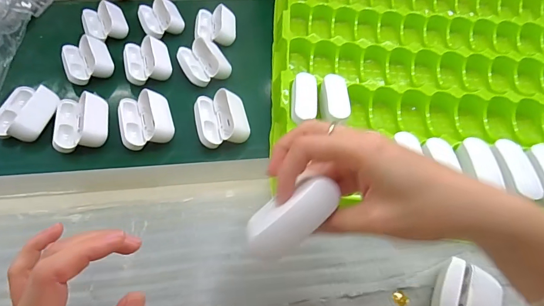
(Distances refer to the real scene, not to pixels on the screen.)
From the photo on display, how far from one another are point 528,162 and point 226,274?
0.285 m

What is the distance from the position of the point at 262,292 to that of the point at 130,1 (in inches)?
18.03

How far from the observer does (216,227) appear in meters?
0.320

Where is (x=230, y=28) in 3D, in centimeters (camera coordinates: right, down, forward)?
(-5.6, -16.6, 47.8)

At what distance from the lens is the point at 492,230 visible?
0.209 m

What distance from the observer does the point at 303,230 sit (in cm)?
22.3

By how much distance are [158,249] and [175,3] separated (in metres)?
0.356

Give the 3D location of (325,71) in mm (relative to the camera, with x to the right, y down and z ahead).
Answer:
(64, -102, 458)

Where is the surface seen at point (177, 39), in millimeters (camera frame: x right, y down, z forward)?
(-131, -156, 484)

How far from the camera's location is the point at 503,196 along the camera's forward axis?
21.0cm

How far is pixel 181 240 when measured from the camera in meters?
0.311

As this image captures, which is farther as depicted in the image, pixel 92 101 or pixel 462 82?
pixel 462 82

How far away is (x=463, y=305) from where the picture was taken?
0.288 m

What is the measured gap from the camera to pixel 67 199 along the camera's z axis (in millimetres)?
323

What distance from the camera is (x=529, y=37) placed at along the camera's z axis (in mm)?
528

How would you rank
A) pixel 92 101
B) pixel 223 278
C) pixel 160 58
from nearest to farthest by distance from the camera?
1. pixel 223 278
2. pixel 92 101
3. pixel 160 58

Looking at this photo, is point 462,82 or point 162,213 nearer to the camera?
point 162,213

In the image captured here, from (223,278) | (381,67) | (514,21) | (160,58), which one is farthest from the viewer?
(514,21)

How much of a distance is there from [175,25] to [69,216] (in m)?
0.283

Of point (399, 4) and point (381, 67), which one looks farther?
point (399, 4)

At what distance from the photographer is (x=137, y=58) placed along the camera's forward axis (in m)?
0.437

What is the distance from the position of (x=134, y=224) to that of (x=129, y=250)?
112mm

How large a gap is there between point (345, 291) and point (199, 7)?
0.407 m
